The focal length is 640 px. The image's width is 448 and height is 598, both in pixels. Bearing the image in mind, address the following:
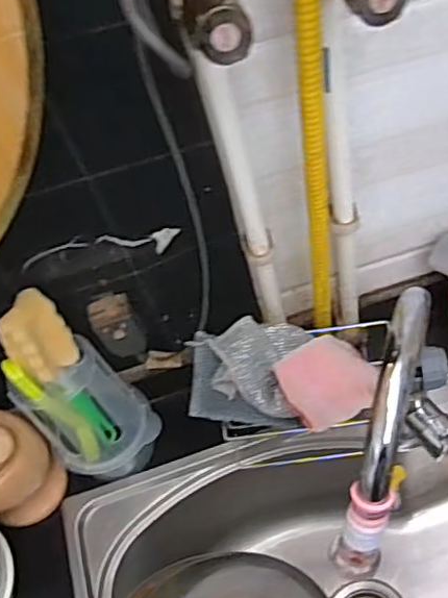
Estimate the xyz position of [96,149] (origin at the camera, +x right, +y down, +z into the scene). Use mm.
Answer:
(-95, -114, 559)

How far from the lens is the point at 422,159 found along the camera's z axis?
25.10 inches

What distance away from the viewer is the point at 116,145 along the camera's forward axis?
55.7 cm

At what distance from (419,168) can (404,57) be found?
11.8 cm

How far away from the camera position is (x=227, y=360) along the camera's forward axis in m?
0.60

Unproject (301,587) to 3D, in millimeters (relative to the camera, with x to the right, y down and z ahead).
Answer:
(67, 249, 518)

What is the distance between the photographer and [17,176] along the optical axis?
45.7 cm

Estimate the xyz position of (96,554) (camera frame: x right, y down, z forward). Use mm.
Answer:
(-138, 288, 716)

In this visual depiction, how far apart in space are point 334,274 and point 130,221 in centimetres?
23.4

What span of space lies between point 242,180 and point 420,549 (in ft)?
1.79

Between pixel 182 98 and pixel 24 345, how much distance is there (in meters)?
0.25

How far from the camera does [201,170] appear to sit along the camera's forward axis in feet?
1.95

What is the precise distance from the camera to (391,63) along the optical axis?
1.842ft

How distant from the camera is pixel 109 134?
0.55 meters

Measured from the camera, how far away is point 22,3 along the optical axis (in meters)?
0.39

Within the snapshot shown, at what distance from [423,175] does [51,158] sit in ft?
1.15

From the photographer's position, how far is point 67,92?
0.53 metres
